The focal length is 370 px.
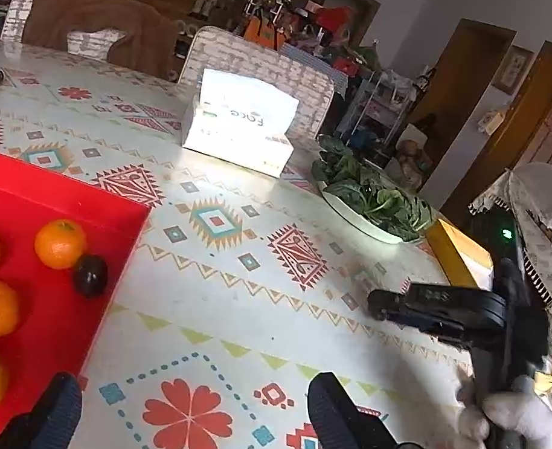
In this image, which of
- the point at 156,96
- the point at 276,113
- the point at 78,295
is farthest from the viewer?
the point at 156,96

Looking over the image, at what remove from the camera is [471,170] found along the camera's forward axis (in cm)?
274.0

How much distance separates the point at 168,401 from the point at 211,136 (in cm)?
33.7

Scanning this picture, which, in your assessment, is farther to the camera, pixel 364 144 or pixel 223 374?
pixel 364 144

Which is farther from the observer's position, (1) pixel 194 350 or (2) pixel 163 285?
(2) pixel 163 285

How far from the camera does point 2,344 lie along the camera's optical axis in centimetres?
15.7

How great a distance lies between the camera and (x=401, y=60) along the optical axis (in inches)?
167.62

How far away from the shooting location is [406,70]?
4110 millimetres

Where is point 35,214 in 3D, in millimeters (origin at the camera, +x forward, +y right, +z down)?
(246, -184, -13)

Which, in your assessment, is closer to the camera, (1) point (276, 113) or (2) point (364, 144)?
(1) point (276, 113)

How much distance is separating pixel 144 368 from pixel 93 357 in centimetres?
3.2

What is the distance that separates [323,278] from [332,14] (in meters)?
3.125

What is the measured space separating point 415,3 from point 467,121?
222.9 centimetres

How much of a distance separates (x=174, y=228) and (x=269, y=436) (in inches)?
7.66

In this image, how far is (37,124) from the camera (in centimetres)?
35.7

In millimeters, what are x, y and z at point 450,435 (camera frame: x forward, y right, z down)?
(288, 180, 188)

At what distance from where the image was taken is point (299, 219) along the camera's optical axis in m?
0.452

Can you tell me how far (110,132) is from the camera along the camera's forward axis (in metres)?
0.409

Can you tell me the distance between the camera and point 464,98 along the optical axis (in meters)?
3.164

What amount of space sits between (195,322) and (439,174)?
3.338 meters

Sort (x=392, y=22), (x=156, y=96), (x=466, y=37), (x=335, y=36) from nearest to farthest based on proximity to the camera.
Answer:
(x=156, y=96), (x=335, y=36), (x=466, y=37), (x=392, y=22)

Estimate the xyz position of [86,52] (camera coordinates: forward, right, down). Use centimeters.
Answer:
(77.5, -44.3, -45.1)

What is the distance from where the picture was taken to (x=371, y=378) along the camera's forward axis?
29.5cm
